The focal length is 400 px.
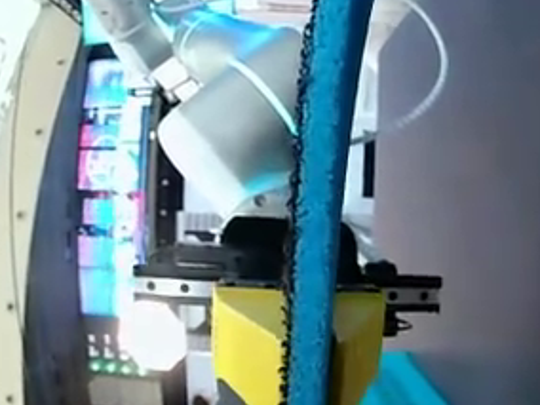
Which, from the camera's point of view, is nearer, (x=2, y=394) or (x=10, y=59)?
(x=2, y=394)

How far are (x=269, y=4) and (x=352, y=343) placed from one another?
14.849 ft

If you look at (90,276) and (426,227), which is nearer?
(426,227)

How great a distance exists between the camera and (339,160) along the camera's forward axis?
54 millimetres

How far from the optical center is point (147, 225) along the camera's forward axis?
6.494 metres

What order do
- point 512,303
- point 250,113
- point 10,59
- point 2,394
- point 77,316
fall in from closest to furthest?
point 250,113 < point 512,303 < point 2,394 < point 10,59 < point 77,316

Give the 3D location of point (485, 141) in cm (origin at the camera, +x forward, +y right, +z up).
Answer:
(42.5, 25.2, 7.8)

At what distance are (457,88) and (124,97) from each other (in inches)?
268.74

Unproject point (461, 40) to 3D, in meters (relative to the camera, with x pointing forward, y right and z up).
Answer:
(0.482, 0.257, 0.231)

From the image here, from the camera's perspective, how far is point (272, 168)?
1.056 feet

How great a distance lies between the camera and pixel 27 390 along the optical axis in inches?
183.76

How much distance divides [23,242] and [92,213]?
4.962 feet

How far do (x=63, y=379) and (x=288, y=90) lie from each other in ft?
22.485

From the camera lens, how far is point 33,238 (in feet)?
17.259

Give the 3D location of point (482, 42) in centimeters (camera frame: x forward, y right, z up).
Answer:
(42.5, 25.7, 20.7)

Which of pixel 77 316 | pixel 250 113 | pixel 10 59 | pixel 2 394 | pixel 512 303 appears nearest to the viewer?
pixel 250 113

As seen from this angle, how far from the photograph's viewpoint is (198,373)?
6.480 meters

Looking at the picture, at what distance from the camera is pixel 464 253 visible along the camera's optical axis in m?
0.466

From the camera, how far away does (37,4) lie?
4823 mm

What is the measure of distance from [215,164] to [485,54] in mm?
352

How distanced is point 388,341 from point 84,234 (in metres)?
6.548

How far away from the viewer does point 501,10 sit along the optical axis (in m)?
0.372

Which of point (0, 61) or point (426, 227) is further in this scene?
point (0, 61)
